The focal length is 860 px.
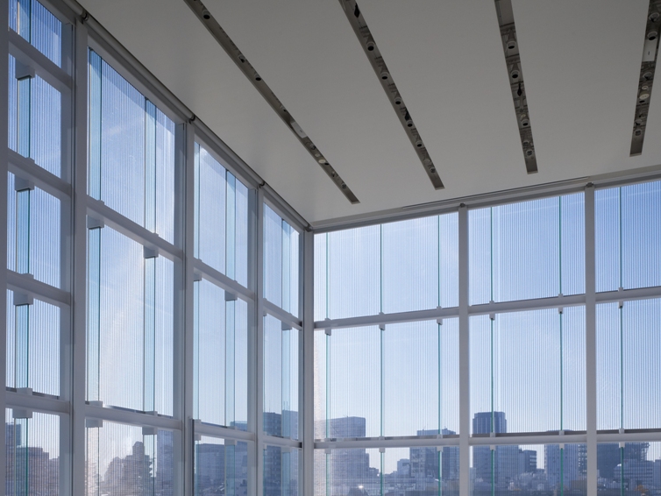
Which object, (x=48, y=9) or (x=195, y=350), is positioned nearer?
(x=48, y=9)

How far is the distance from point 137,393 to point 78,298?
2274 millimetres

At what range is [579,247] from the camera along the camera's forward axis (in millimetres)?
19557

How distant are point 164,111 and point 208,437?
19.8ft

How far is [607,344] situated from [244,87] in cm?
986

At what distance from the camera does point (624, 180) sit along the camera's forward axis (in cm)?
1918

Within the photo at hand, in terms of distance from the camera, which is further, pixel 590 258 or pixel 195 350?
pixel 590 258

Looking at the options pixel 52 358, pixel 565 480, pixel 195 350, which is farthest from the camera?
pixel 565 480

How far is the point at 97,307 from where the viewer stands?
12903mm

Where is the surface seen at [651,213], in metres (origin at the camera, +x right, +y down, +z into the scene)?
(7.04, -0.75, 19.10)

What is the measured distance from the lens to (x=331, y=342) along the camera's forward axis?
21466 mm

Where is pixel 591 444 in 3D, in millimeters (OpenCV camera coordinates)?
(5627, 4250, 18502)

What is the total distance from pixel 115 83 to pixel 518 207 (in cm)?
1014

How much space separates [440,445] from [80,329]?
10.4m

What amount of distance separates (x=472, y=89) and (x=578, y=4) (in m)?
2.76

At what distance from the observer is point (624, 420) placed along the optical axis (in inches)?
726

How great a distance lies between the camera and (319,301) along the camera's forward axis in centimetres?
2177

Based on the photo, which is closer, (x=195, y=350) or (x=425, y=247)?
(x=195, y=350)

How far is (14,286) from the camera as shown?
1099cm

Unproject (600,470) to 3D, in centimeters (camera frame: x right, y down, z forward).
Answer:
(581, 478, 1840)

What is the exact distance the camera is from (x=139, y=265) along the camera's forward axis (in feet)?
46.7

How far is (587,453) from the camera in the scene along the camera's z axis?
18521 mm

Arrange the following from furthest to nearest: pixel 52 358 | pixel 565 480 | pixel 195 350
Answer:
pixel 565 480 → pixel 195 350 → pixel 52 358
